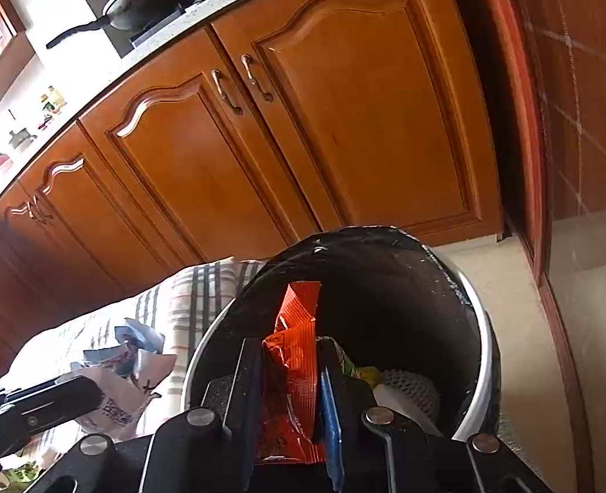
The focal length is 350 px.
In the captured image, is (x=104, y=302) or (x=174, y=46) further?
(x=104, y=302)

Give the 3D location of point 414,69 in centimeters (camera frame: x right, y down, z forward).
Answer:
(21.5, -33.7, 59.3)

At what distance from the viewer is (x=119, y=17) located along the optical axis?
723 millimetres

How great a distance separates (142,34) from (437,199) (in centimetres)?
89.3

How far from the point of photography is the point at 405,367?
12.61 inches

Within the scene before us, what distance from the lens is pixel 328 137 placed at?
722 millimetres

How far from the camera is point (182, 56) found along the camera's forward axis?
2.055ft

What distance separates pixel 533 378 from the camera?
54.7 centimetres

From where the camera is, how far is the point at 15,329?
113.3cm

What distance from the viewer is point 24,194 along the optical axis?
0.969m

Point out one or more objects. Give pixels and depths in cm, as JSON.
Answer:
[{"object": "red snack packet", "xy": [292, 369], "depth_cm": 10.5}, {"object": "wrapper", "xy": [128, 369], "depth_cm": 15.5}]

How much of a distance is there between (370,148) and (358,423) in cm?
70.7

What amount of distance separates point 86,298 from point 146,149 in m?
0.878

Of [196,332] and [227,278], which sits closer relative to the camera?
[196,332]

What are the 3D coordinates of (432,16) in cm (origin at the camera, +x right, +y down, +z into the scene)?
(24.0, -41.5, 51.4)

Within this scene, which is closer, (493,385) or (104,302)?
(493,385)

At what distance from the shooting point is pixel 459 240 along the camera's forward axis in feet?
2.756

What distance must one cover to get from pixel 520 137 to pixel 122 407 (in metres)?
0.808
